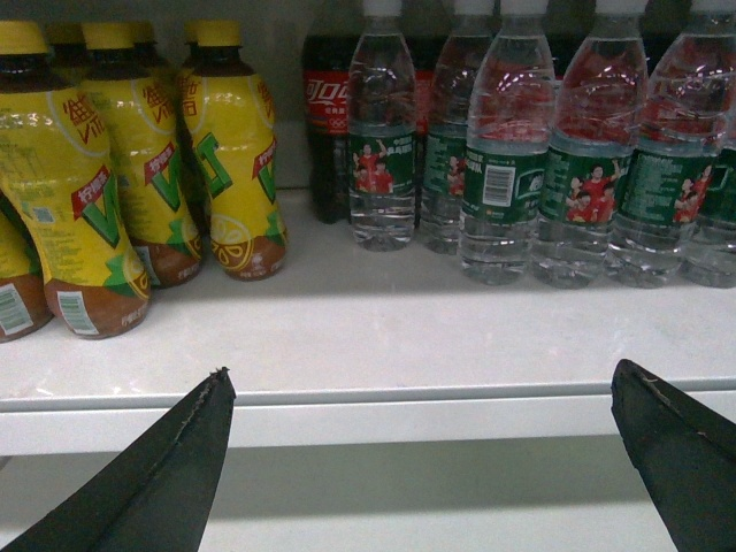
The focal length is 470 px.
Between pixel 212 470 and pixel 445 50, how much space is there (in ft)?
1.280

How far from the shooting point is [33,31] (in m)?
0.269

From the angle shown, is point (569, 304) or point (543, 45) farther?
point (569, 304)

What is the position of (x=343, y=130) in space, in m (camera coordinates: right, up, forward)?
(-0.035, 0.156, 0.457)

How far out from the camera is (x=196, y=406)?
0.084 metres

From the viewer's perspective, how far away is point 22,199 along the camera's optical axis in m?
0.281

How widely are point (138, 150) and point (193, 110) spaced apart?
4.9 cm

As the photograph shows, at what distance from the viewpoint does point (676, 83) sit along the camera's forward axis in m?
0.330

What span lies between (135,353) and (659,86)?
424 mm

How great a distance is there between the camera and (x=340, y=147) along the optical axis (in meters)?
0.469

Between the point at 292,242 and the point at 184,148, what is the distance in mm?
141

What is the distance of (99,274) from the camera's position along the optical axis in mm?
318

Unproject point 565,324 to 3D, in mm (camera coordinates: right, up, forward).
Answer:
(144, -28, 358)

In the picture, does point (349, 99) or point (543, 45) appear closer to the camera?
point (543, 45)

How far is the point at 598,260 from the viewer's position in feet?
1.284

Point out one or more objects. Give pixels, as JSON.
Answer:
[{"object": "water bottles", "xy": [506, 173]}]

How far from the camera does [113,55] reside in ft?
1.052

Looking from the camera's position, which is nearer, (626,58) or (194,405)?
(194,405)
